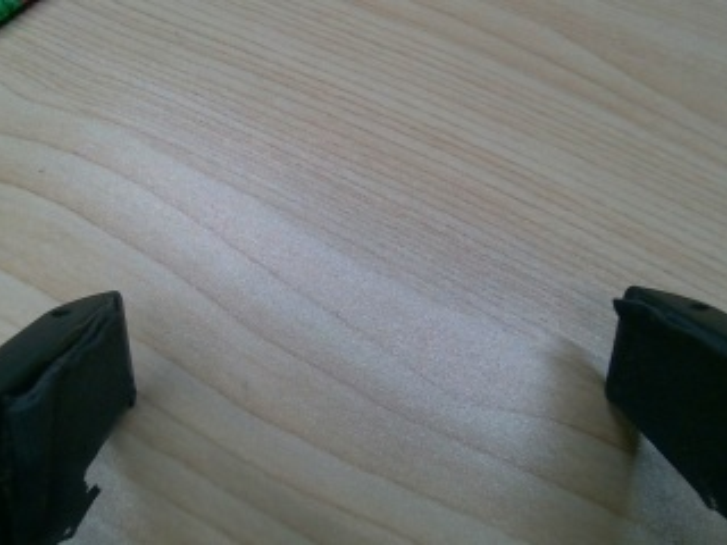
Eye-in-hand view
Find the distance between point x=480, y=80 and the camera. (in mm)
139
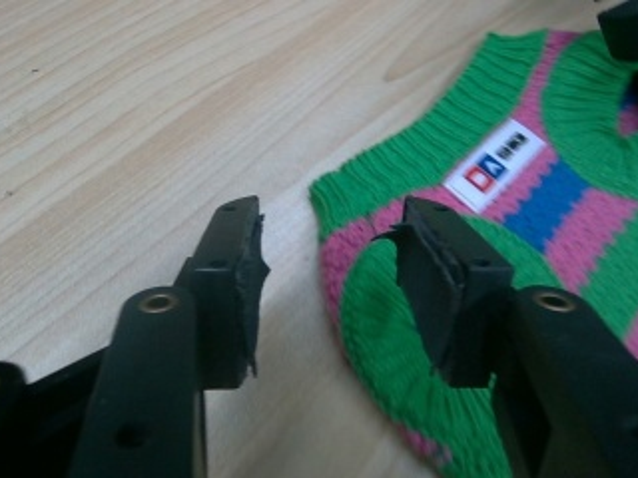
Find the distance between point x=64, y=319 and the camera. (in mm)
119
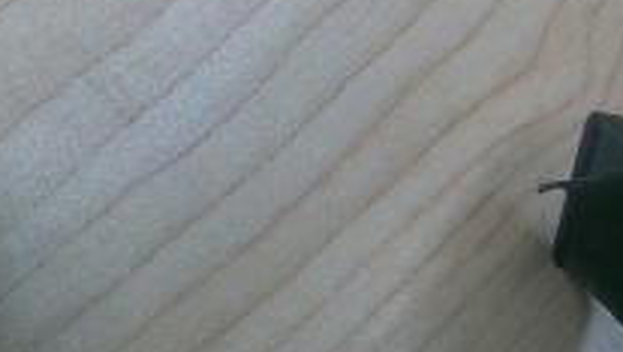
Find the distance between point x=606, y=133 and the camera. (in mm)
87
